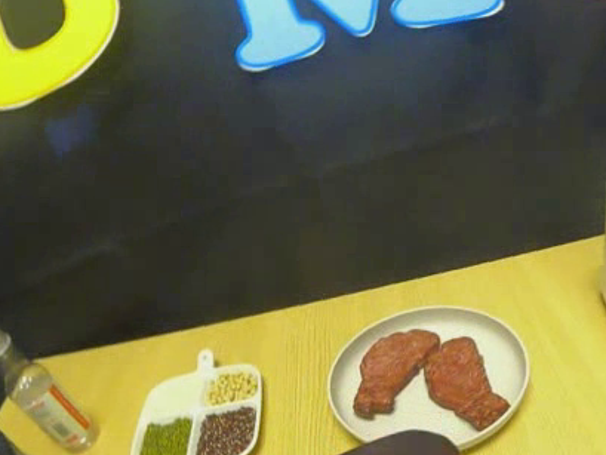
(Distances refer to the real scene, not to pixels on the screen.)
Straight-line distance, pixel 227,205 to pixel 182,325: 0.235 metres.
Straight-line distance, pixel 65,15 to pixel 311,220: 0.487 metres.
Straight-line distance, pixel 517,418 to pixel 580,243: 0.353 metres.
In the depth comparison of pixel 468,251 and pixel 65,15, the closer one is pixel 65,15.
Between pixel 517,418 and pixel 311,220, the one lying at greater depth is pixel 311,220.
